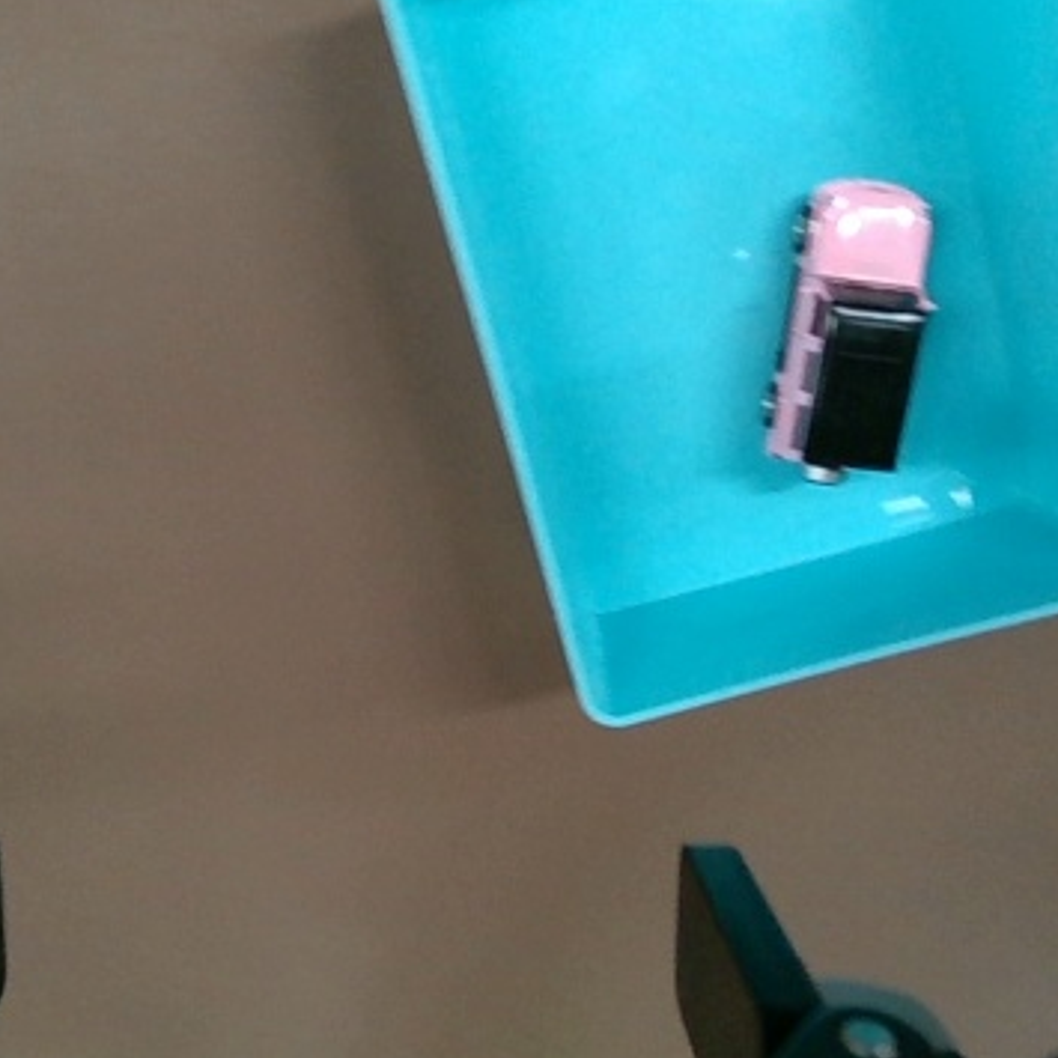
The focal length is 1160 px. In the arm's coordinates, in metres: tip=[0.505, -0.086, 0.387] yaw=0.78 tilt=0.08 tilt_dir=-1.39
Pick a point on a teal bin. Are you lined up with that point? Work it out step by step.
Teal bin: at (689, 28)
Going straight down, the gripper lands at: (433, 427)
Error right in the image ≈ 0.115 m
Error up in the image ≈ 0.179 m
Image right, in the arm's axes = (cos(yaw), sin(yaw)) = (cos(0.78), sin(0.78)) = (0.711, 0.703)
Image up, in the arm's axes = (-sin(yaw), cos(yaw)) = (-0.703, 0.711)
Move = error right × image right + error up × image up = 0.115 × (0.711, 0.703) + 0.179 × (-0.703, 0.711) = (-0.044, 0.208) m
New position = tip + move = (0.505, -0.086) + (-0.044, 0.208) = (0.461, 0.122) m
Length of the move = √((-0.044)² + 0.208²) = 0.213 m
Lined up (within 0.02 m)? 0.213 ≥ 0.02, so no
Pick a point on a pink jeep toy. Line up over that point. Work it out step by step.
Pink jeep toy: at (859, 305)
Going straight down, the gripper lands at: (433, 427)
Error right in the image ≈ 0.181 m
Error up in the image ≈ 0.058 m
Image right, in the arm's axes = (cos(yaw), sin(yaw)) = (cos(0.78), sin(0.78)) = (0.711, 0.703)
Image up, in the arm's axes = (-sin(yaw), cos(yaw)) = (-0.703, 0.711)
Move = error right × image right + error up × image up = 0.181 × (0.711, 0.703) + 0.058 × (-0.703, 0.711) = (0.088, 0.168) m
New position = tip + move = (0.505, -0.086) + (0.088, 0.168) = (0.593, 0.082) m
Length of the move = √(0.088² + 0.168²) = 0.190 m
Lined up before moving (within 0.02 m)? 0.190 ≥ 0.02, so no
